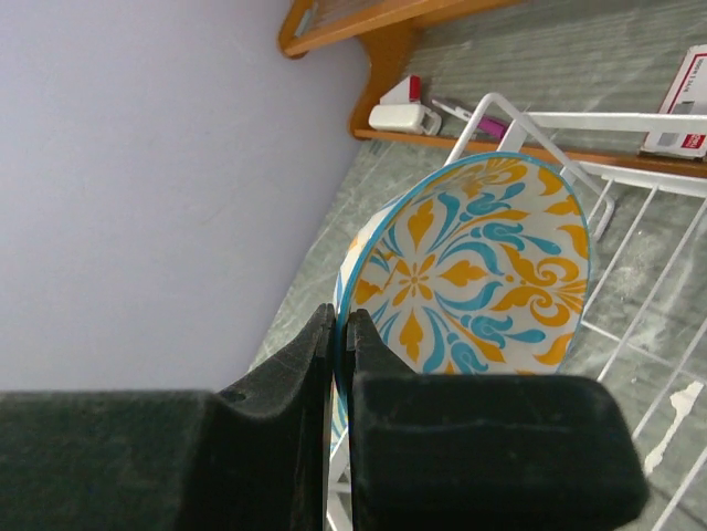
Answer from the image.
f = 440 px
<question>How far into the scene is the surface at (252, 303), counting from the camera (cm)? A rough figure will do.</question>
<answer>around 68 centimetres</answer>
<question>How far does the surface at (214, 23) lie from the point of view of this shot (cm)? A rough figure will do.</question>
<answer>around 54 centimetres</answer>
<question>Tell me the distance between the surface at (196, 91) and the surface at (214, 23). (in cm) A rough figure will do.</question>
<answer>around 8 centimetres</answer>
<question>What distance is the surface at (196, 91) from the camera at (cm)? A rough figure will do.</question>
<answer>around 55 centimetres</answer>
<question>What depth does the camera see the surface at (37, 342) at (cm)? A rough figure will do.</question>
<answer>around 57 centimetres</answer>
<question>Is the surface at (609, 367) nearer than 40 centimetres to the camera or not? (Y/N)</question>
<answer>Y</answer>
